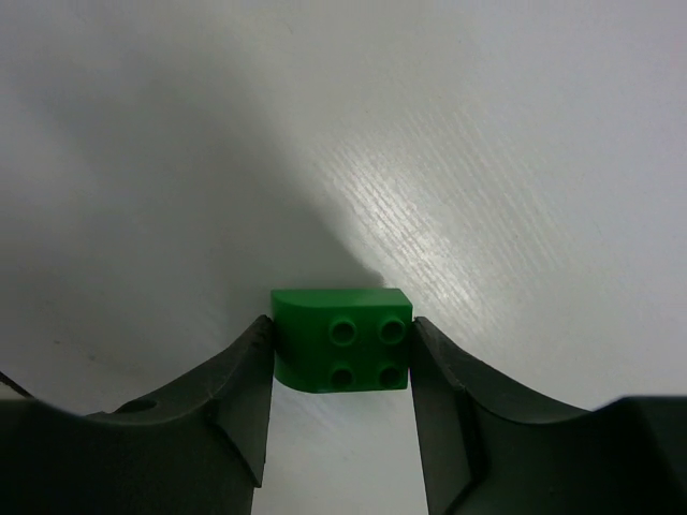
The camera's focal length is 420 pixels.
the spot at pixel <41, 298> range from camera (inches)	5.8
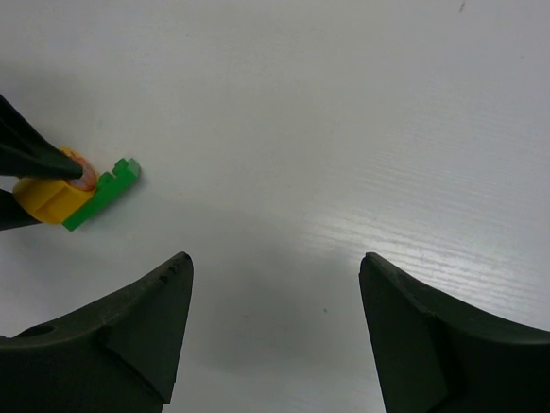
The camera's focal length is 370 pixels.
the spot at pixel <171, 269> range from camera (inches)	4.8
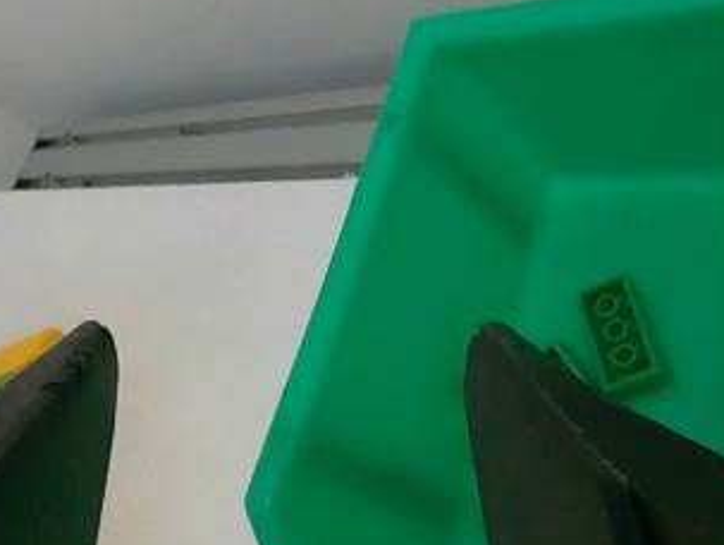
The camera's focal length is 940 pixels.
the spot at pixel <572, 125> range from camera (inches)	10.8
